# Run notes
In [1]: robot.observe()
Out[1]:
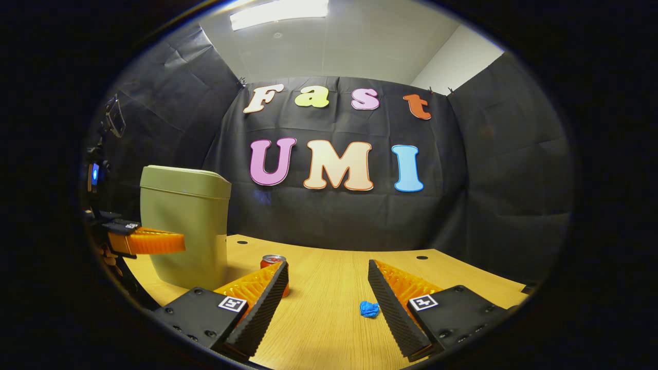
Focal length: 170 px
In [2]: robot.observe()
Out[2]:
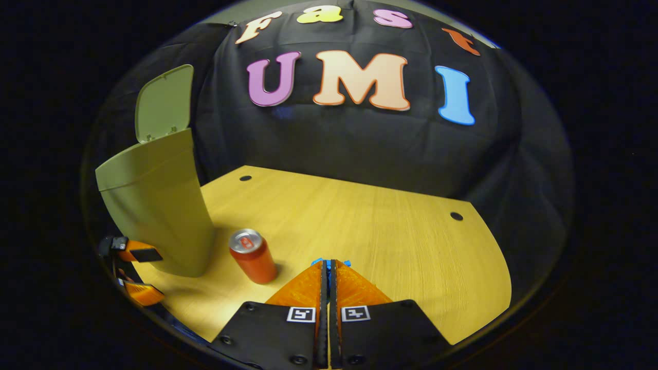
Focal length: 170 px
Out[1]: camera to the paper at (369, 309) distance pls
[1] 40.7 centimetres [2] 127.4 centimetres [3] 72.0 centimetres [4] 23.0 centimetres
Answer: [4]
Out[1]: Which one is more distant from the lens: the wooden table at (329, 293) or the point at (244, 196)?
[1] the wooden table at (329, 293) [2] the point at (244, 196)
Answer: [2]
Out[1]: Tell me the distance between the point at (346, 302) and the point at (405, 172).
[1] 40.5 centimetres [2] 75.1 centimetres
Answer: [2]
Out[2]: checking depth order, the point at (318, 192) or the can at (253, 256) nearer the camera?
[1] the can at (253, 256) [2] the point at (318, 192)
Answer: [1]
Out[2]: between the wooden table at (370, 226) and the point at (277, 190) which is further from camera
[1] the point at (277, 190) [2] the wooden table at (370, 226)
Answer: [1]
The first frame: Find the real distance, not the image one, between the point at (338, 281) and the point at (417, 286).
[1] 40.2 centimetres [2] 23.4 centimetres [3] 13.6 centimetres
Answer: [1]
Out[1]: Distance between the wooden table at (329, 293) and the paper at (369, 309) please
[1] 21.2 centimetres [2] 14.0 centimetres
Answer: [2]
